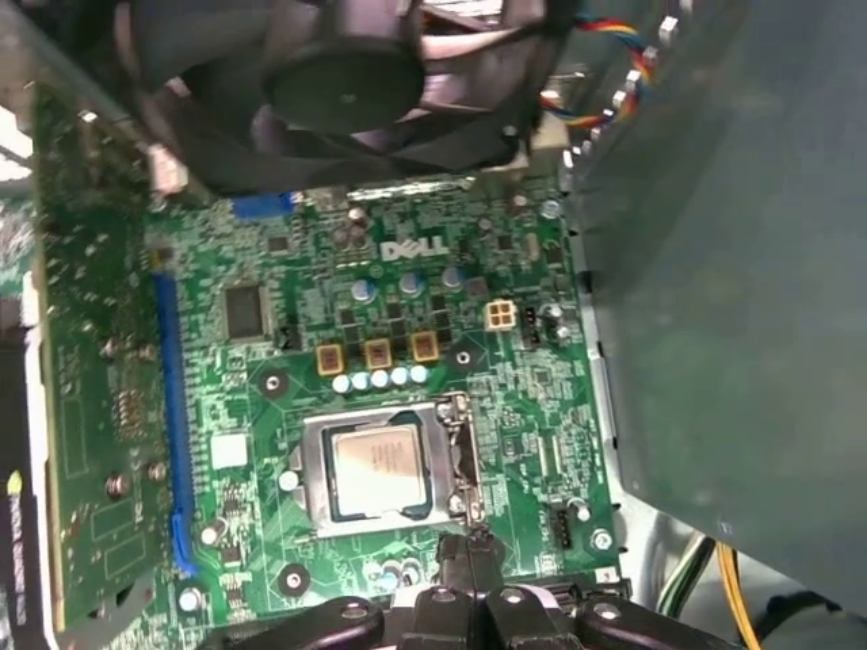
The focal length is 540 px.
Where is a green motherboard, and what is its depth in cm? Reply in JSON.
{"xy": [377, 375], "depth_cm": 20.3}
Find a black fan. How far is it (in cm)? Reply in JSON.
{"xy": [275, 95], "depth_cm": 11.7}
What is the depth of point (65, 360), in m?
0.14
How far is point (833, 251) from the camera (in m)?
0.10
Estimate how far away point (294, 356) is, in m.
0.21
